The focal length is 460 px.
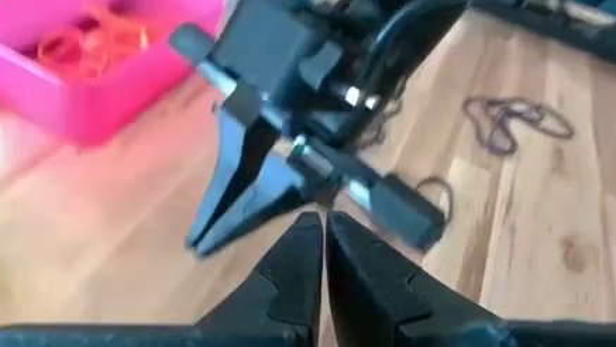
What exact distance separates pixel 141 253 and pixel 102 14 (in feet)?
0.819

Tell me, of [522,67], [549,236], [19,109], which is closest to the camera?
[19,109]

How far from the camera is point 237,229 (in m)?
0.244

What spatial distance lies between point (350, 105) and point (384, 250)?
5.29 inches

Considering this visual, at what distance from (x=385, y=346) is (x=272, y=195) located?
0.171 meters

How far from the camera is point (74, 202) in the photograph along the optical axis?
0.972 ft

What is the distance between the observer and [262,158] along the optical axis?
248 millimetres

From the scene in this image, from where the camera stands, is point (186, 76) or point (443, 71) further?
point (443, 71)

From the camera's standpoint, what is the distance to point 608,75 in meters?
0.607

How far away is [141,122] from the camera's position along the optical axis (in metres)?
0.361

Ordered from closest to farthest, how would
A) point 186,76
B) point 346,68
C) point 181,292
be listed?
point 346,68 < point 181,292 < point 186,76

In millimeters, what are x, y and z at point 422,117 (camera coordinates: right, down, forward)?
(111, -55, 452)

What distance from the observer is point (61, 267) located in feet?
0.868

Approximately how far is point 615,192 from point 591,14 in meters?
0.420

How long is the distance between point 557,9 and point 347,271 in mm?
730

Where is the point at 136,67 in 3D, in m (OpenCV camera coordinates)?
(-0.123, -0.076, 0.316)

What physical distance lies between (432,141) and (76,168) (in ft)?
0.990

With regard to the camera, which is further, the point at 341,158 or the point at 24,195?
the point at 24,195

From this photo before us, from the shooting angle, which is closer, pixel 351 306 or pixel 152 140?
pixel 351 306

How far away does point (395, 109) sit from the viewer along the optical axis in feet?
1.474

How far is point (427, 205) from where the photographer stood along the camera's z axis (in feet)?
0.651

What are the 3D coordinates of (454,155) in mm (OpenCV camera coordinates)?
(133, -16, 422)

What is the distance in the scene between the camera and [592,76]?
594 mm
